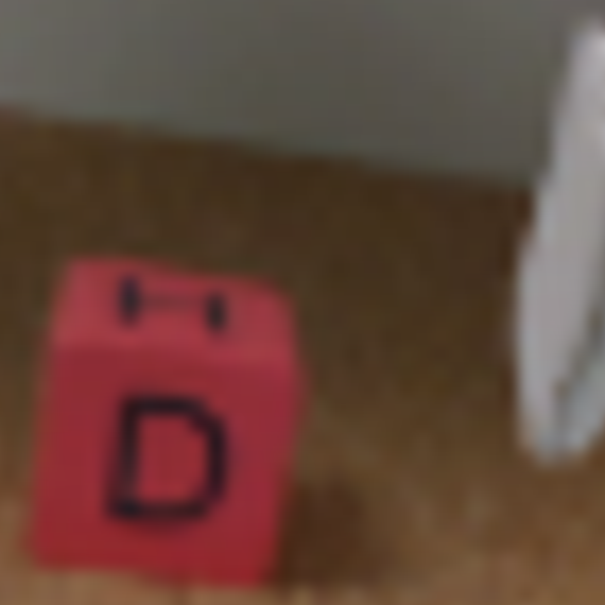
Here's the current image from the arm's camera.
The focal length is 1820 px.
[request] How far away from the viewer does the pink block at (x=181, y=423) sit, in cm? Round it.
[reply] 25 centimetres
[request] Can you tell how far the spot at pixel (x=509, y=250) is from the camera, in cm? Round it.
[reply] 44 centimetres
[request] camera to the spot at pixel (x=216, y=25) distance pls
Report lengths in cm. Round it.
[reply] 53 centimetres
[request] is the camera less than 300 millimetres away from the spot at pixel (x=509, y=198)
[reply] No
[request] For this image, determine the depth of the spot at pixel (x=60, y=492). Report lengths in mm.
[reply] 248 millimetres
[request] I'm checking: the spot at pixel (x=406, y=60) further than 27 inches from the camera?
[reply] No
